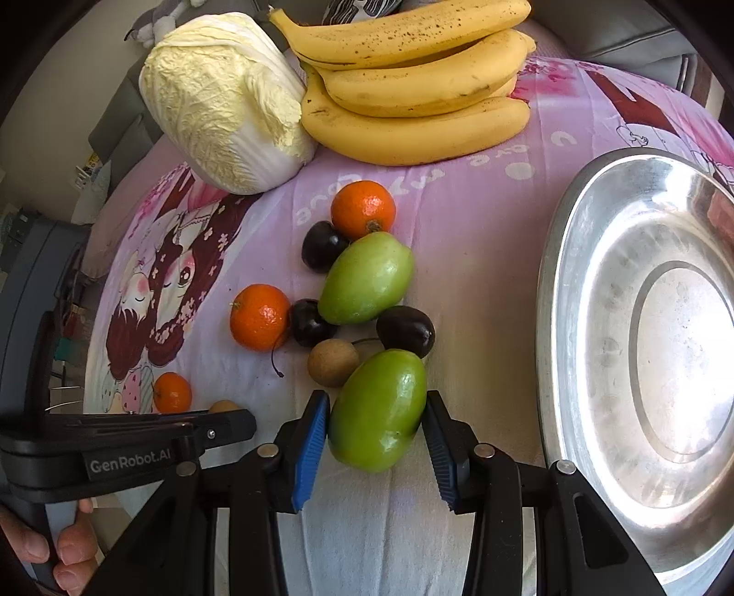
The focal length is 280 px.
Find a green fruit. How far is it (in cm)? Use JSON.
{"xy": [378, 408], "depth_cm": 10.1}
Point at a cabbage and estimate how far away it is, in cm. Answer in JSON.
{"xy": [238, 125], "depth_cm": 13.4}
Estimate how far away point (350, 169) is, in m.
0.188
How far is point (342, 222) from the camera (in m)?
0.150
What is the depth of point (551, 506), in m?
0.055
